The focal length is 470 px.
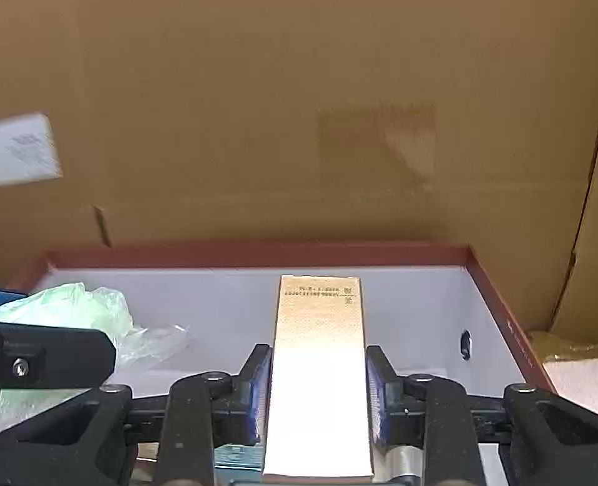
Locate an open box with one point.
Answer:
[498,304]

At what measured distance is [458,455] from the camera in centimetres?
6.7

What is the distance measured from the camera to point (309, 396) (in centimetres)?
11.1

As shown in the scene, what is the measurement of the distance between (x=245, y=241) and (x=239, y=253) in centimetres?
1.1

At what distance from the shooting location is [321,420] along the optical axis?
10.5 centimetres

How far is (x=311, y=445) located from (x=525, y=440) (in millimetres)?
48

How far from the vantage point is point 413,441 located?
92mm

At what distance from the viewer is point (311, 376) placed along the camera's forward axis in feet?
0.38

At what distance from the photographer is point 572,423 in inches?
2.88

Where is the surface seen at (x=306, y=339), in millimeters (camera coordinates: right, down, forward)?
(2, 26, 125)

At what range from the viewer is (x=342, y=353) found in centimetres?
12.2

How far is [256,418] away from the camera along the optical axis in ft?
0.33

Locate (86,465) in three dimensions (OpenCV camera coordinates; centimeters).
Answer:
(-3.4, 3.5, 6.3)

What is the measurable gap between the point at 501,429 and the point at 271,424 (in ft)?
0.17

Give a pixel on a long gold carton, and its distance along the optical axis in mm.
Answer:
(318, 376), 116 mm
